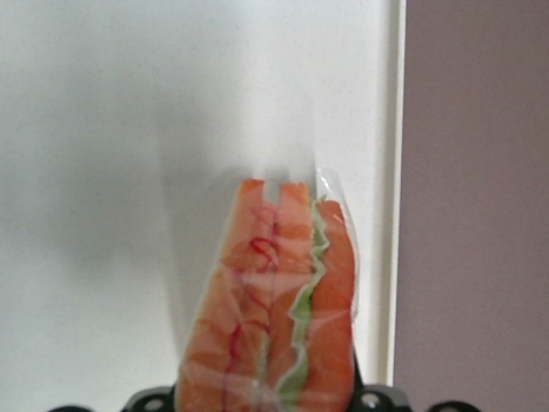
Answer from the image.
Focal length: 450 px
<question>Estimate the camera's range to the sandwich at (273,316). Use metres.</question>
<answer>0.130 m.</answer>
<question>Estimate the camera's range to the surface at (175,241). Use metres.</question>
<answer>0.217 m.</answer>
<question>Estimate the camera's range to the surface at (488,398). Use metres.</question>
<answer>0.239 m.</answer>
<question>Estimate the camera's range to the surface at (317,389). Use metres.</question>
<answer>0.112 m.</answer>
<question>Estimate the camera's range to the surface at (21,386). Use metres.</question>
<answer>0.212 m.</answer>
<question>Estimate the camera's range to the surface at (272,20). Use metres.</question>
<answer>0.219 m.</answer>
